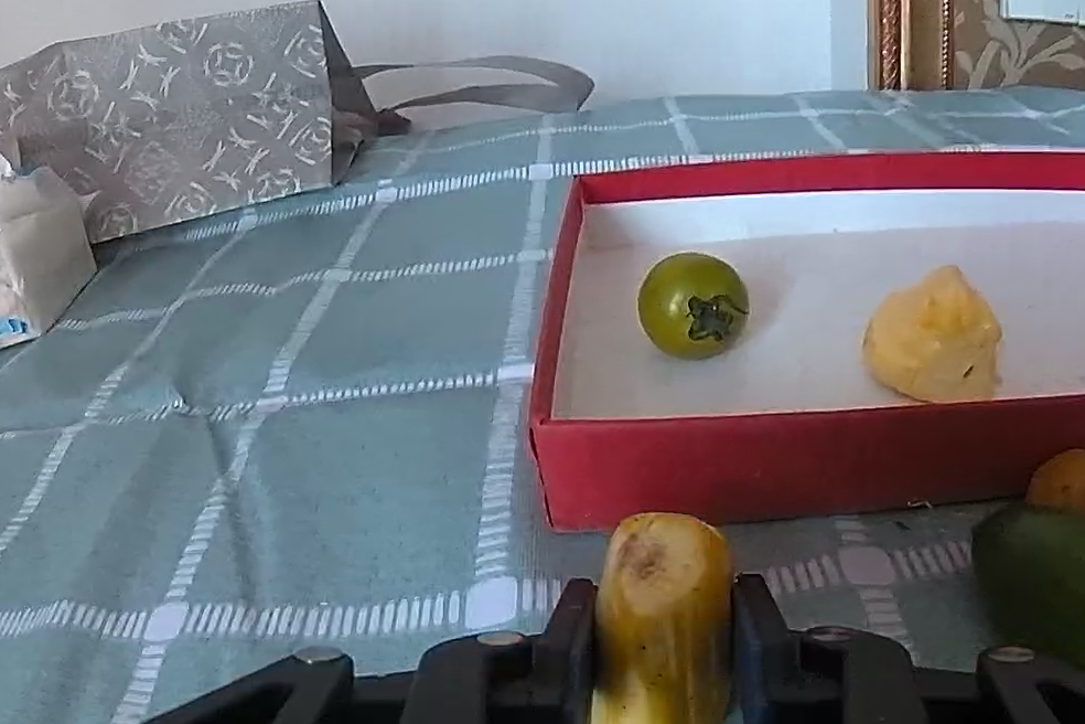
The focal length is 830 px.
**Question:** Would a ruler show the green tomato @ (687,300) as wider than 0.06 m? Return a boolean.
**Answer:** false

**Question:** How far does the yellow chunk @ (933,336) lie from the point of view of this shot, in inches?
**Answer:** 9.0 in

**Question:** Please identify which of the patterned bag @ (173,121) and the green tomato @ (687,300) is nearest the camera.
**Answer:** the green tomato

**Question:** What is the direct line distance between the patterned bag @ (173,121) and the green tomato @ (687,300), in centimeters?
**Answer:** 37.5 cm

